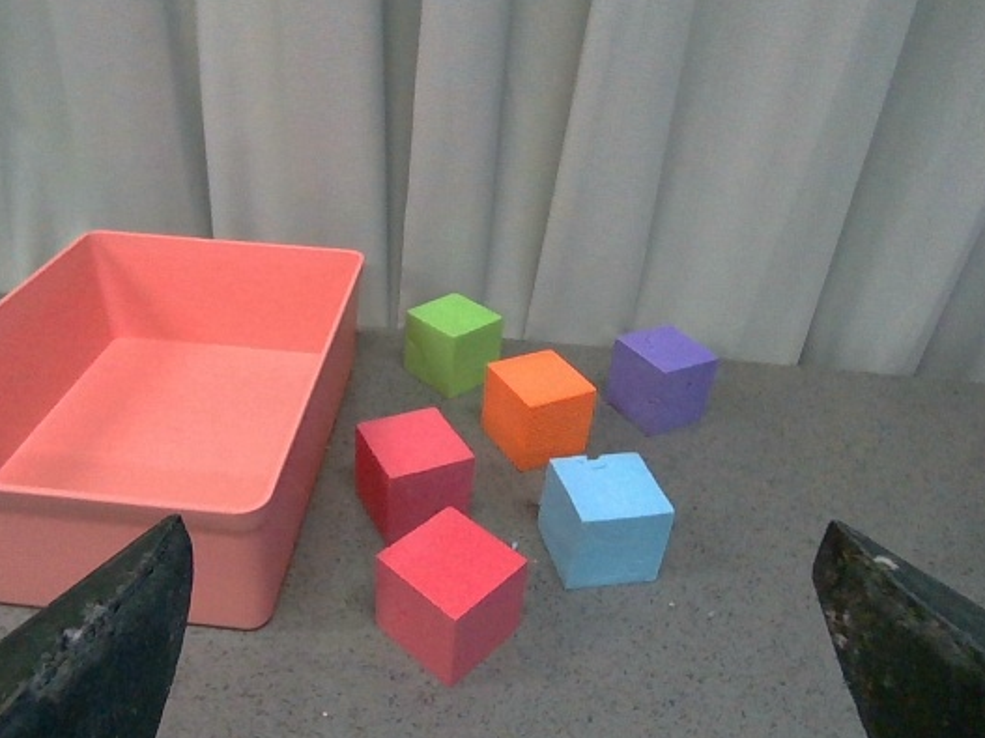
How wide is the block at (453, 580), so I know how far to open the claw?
Best guess: 8.6 cm.
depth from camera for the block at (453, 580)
39.0 cm or so.
